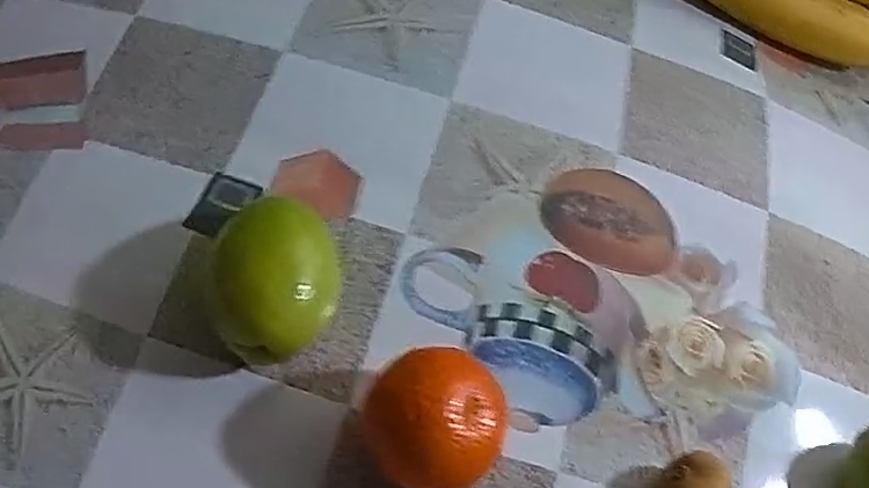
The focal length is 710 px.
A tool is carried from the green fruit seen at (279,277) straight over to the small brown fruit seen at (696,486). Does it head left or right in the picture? Right
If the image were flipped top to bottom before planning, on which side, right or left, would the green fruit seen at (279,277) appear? Left
